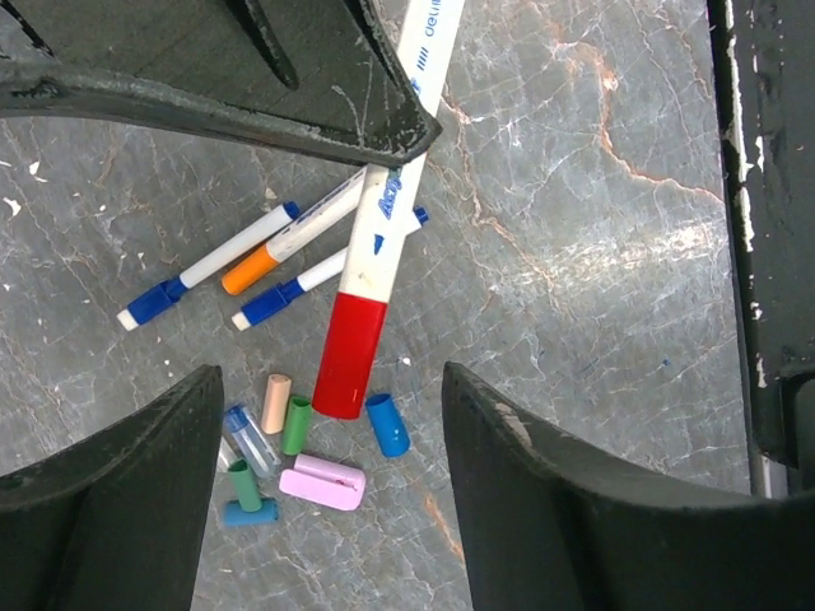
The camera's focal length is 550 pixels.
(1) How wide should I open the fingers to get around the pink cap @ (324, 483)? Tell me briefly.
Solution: Roughly 2.2 cm.
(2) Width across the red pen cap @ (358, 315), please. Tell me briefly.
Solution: Something like 1.2 cm.
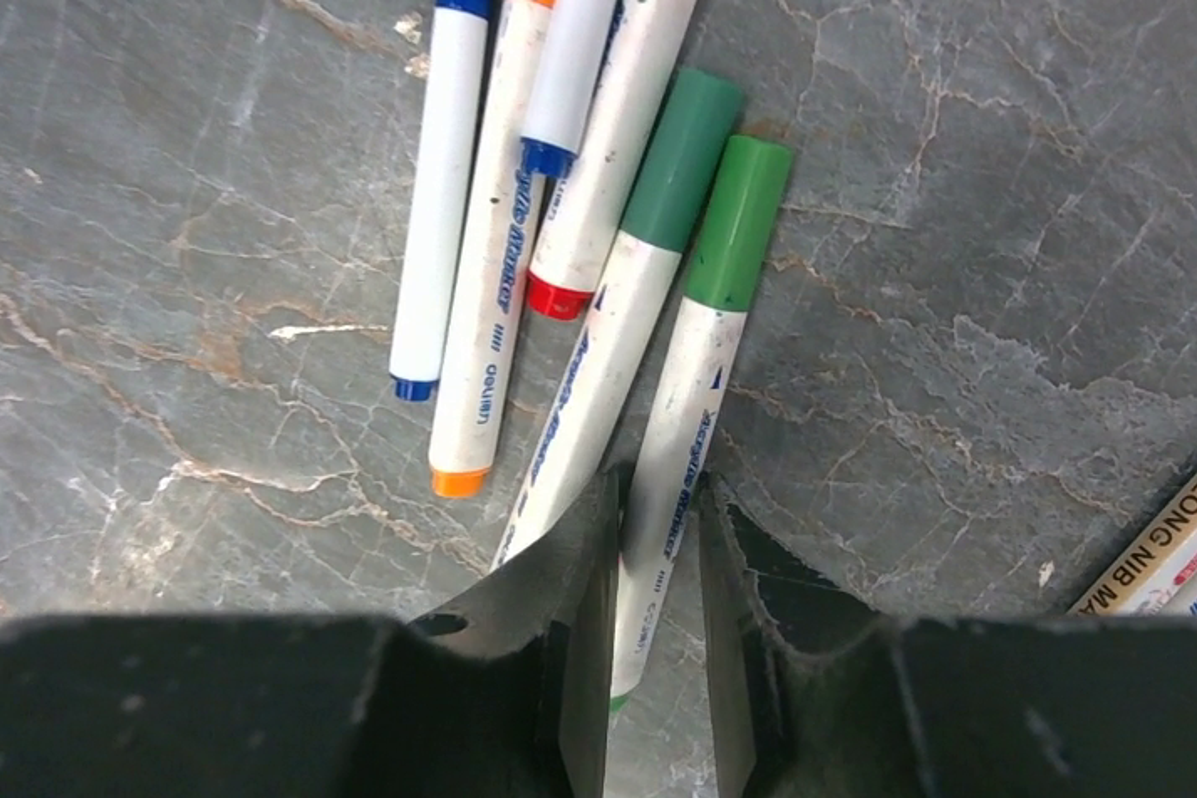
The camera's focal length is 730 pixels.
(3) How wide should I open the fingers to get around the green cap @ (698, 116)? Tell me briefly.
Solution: Roughly 1.2 cm.
